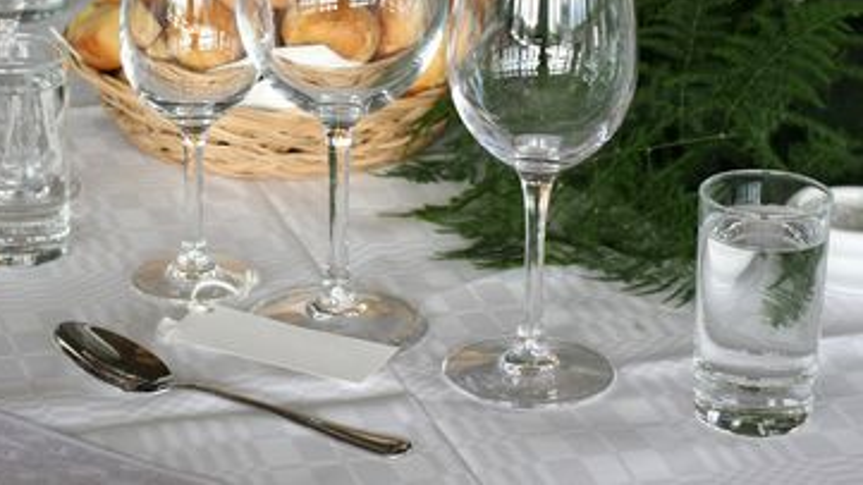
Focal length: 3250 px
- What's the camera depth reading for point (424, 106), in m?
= 1.53
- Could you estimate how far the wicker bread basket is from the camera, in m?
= 1.52
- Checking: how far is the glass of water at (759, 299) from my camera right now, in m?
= 1.29
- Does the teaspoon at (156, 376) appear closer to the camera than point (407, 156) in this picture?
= yes
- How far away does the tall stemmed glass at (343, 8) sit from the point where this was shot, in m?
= 1.32
